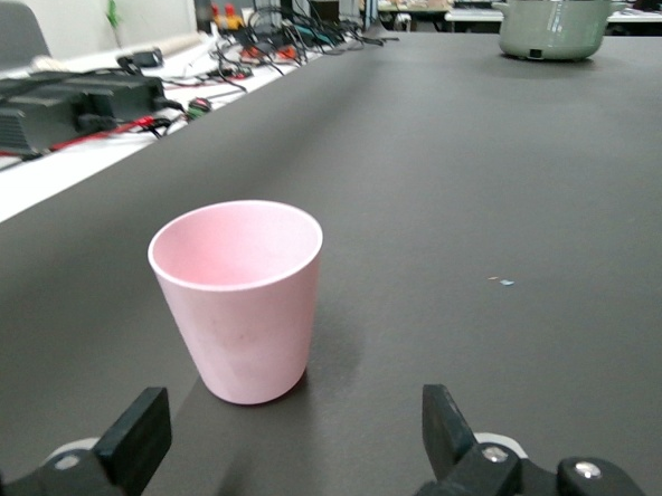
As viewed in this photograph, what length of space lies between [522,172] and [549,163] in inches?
1.90

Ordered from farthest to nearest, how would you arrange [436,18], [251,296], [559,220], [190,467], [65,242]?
[436,18], [559,220], [65,242], [190,467], [251,296]

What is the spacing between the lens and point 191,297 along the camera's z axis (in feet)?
0.561

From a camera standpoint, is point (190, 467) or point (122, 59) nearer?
point (190, 467)

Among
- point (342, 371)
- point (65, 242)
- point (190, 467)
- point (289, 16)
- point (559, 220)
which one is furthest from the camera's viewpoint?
point (289, 16)

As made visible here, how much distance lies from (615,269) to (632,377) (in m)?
0.110

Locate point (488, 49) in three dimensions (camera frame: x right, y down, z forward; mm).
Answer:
(456, -577, 1261)

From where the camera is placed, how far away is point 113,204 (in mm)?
412

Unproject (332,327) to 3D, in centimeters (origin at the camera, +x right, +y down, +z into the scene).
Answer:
(0.1, 4.9, 26.5)

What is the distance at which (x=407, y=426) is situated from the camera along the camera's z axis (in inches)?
8.10

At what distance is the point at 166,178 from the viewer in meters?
0.465

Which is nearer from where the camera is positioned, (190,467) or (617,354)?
(190,467)

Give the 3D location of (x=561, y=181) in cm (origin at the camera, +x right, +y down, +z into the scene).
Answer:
(24.0, -6.9, 45.2)

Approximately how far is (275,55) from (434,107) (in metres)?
0.650

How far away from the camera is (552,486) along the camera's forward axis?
10.0cm

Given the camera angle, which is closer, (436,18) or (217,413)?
(217,413)

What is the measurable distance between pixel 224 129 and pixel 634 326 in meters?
0.534

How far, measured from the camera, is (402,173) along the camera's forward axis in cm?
47.3

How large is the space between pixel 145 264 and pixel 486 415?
254 mm

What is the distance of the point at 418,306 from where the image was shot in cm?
28.1

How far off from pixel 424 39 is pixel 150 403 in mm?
1597

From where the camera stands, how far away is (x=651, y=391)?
8.73 inches

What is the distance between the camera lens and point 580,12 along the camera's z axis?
39.11 inches
